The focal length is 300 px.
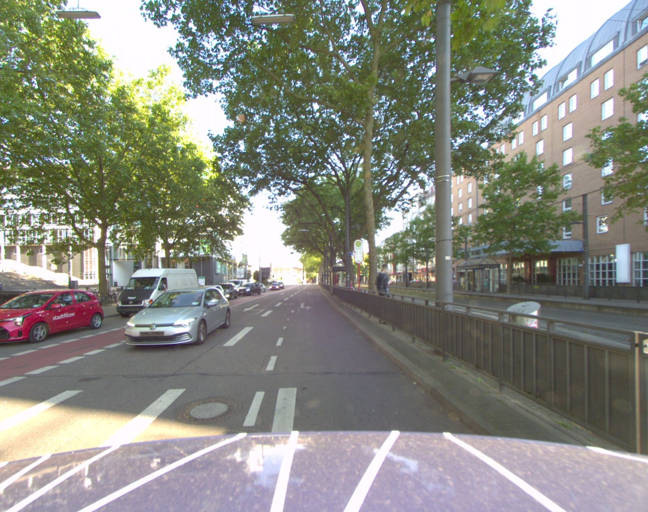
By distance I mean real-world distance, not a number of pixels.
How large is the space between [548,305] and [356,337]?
1485 cm

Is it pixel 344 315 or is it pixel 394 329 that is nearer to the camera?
pixel 394 329

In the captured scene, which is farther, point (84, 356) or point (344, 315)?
point (344, 315)

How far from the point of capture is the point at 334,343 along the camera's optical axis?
303 inches

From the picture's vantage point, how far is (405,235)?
1936 inches

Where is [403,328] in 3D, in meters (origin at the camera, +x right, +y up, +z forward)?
(1.80, -1.71, 6.96)

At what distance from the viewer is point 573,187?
36.1 m

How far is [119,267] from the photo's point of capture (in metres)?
63.0

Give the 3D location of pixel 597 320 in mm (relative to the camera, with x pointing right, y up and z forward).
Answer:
(10718, -2617, 12734)

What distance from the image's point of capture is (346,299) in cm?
1613

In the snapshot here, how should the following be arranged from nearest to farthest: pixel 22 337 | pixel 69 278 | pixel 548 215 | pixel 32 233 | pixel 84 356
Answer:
1. pixel 84 356
2. pixel 22 337
3. pixel 32 233
4. pixel 548 215
5. pixel 69 278

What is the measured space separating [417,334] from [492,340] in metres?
2.45

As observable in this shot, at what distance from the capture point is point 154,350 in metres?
6.18

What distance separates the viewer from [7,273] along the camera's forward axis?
4383 cm

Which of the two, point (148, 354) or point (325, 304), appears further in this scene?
point (325, 304)

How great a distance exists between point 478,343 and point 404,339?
3.60 meters

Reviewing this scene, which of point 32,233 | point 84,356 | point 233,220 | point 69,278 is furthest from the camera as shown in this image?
point 69,278

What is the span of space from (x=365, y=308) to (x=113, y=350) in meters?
8.15

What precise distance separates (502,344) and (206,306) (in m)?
7.19

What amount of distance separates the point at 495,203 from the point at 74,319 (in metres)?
29.1

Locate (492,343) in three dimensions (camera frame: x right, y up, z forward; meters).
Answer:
(2.01, -1.07, 3.73)

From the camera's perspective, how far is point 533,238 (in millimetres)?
24247

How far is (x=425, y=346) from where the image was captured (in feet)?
18.6
